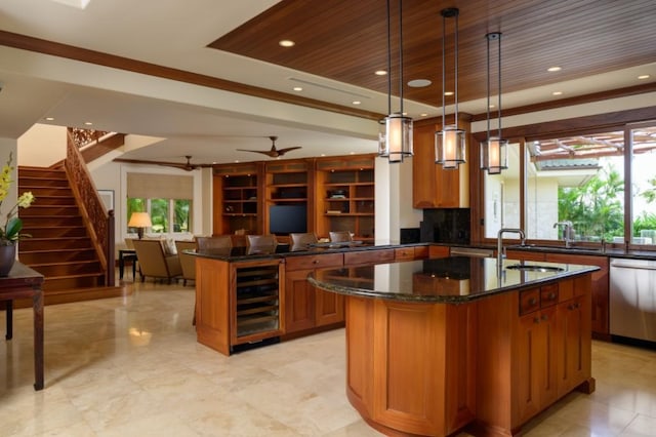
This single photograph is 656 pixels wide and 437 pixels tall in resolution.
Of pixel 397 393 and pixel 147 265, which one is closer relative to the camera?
pixel 397 393

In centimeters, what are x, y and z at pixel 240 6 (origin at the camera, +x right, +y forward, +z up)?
(-57, 296, 138)

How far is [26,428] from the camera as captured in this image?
2676 mm

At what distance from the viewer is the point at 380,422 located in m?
2.56

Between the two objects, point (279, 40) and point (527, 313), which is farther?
point (279, 40)

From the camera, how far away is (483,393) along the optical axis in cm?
258

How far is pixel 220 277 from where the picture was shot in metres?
4.14

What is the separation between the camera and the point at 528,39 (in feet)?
11.7

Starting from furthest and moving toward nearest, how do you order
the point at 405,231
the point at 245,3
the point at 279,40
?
the point at 405,231 > the point at 279,40 > the point at 245,3

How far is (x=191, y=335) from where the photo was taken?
475cm

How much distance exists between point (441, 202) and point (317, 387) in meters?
3.75

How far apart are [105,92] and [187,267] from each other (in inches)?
166

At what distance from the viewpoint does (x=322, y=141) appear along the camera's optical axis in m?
8.14

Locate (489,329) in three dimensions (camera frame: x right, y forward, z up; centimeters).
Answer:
(90, 254, -62)

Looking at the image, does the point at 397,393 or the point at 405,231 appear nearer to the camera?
the point at 397,393

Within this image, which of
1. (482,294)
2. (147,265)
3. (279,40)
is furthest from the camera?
(147,265)

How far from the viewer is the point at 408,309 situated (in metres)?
2.46

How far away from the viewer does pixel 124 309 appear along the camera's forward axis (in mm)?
6105

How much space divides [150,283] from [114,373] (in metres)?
5.01

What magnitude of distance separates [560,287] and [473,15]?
75.4 inches

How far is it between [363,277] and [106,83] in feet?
9.36

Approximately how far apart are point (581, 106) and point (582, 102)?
0.16 ft

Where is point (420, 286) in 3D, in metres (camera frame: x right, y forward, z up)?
(0.50, 2.47, -0.37)
